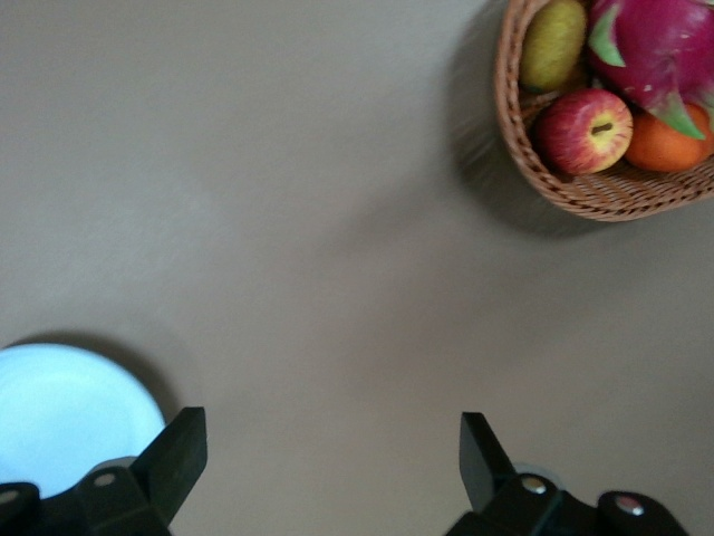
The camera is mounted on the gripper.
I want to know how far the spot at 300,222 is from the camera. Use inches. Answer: The spot at 300,222 sits about 15.8 in away.
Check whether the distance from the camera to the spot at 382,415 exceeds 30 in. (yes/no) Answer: No
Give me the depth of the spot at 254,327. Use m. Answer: The depth is 0.416 m.
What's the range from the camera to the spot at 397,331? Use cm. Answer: Somewhere near 43.9 cm.
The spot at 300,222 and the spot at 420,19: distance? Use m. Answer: About 0.208 m apart.
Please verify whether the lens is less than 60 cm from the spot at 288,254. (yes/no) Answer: Yes
